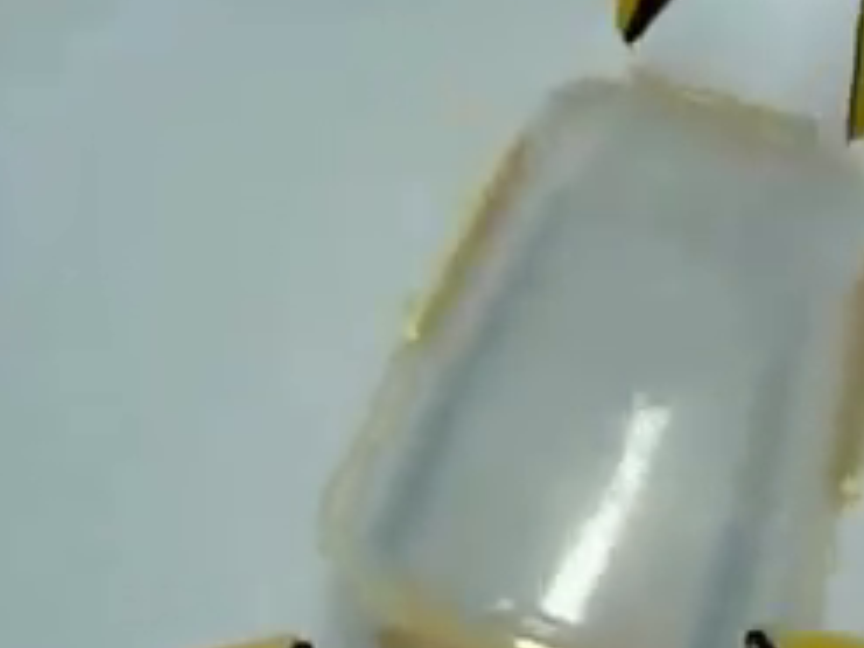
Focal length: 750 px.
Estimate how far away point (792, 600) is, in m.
0.206
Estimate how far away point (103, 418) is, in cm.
22.2
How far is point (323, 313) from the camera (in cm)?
25.3
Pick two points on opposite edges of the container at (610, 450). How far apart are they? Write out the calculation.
Physical size: about 16.2 cm
Edge pixels: (416, 314), (855, 488)
Size in the image = sqrt((855 - 416)^2 + (488 - 314)^2) = 472 px
